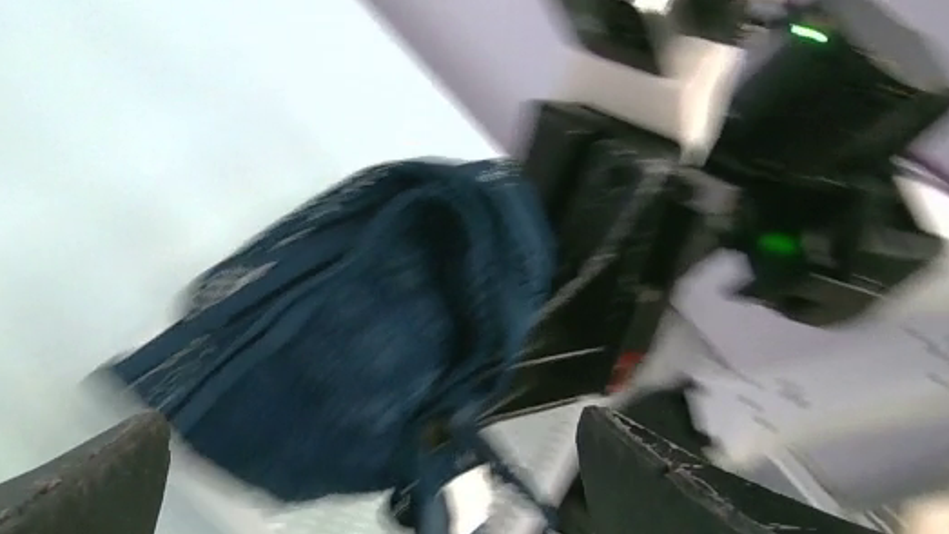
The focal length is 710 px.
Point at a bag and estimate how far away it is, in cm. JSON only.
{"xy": [340, 356], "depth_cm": 21.6}
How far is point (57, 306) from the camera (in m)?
0.51
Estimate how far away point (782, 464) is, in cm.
78.3
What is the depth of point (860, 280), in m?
0.31
